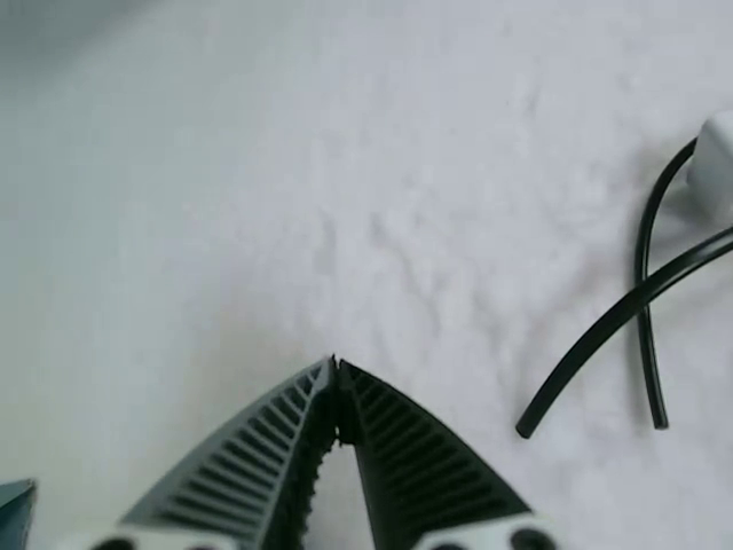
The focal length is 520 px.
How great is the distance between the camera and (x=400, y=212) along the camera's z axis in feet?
0.574

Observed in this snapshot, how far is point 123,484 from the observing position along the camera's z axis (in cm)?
17.4

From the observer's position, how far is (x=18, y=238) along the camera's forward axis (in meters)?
0.237

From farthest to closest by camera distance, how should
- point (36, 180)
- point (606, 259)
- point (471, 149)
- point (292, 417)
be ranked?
point (36, 180)
point (471, 149)
point (606, 259)
point (292, 417)

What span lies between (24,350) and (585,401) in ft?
0.677

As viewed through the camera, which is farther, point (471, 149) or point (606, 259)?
point (471, 149)

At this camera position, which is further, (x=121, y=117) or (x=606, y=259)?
(x=121, y=117)

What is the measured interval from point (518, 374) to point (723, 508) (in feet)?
0.179

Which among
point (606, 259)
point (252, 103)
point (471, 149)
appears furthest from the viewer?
point (252, 103)

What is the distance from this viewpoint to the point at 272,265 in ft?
0.606

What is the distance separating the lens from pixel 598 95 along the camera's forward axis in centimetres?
16.4

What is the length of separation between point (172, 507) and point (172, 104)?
0.628 ft

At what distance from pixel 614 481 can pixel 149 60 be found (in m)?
0.250

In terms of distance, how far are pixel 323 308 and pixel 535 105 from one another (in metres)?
0.096

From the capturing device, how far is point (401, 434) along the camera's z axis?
0.327 ft

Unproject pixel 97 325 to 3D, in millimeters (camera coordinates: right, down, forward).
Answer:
(-99, 22, 201)

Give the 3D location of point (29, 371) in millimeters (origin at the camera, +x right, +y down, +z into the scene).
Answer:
(-128, 40, 205)

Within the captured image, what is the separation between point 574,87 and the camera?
0.551ft

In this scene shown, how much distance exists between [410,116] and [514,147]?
0.039 m

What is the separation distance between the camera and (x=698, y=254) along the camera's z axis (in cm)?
11.7

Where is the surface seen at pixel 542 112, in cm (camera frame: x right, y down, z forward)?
(6.0, -5.0, 16.9)

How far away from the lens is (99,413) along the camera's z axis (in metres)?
0.187
